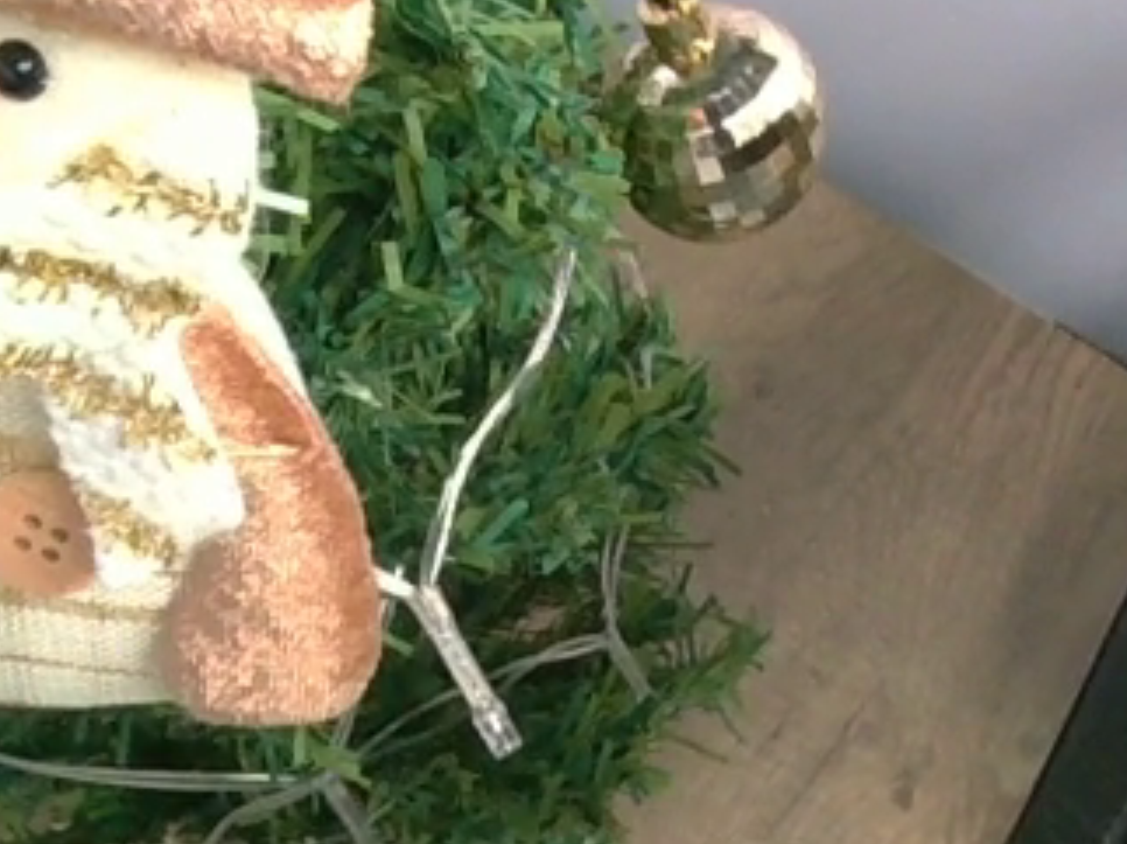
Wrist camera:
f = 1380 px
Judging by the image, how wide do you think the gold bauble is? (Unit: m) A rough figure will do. 0.04 meters
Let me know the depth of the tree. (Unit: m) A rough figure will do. 0.20 meters
